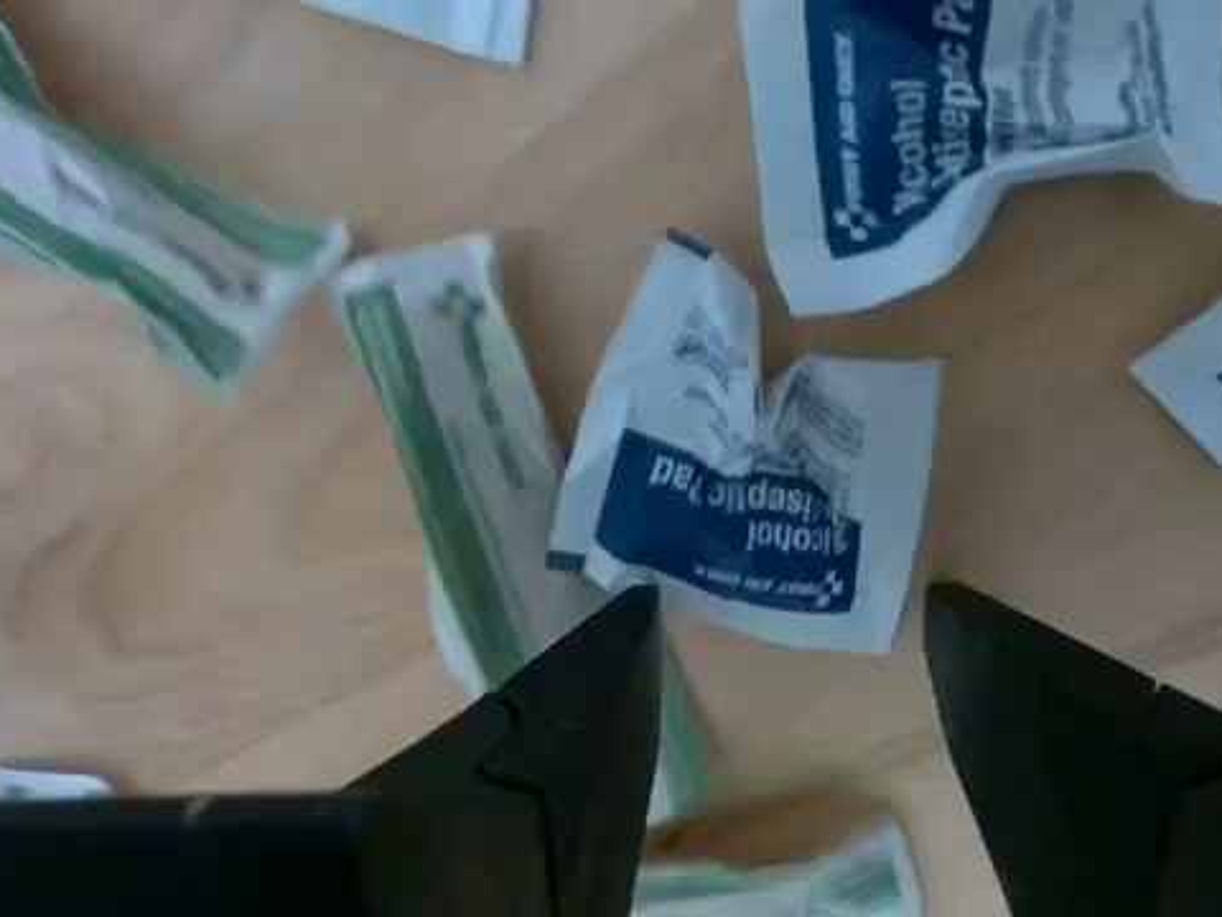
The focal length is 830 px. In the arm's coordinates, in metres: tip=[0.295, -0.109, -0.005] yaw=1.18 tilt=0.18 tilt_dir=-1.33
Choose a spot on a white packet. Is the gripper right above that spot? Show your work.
White packet: pixel (930, 100)
Spot straight below the gripper: (790, 610)
Error right in the image ≈ 0.012 m
Error up in the image ≈ 0.062 m
Image right, in the arm's axes = (cos(yaw), sin(yaw)) = (cos(1.18), sin(1.18)) = (0.381, 0.925)
Image up, in the arm's axes = (-sin(yaw), cos(yaw)) = (-0.925, 0.381)
Move = error right × image right + error up × image up = 0.012 × (0.381, 0.925) + 0.062 × (-0.925, 0.381) = (-0.053, 0.035) m
Goal = tip + move = (0.295, -0.109) + (-0.053, 0.035) = (0.242, -0.074) m
Length of the move = √((-0.053)² + 0.035²) = 0.064 m
Lined up (within 0.02 m)? 0.064 ≥ 0.02, so no
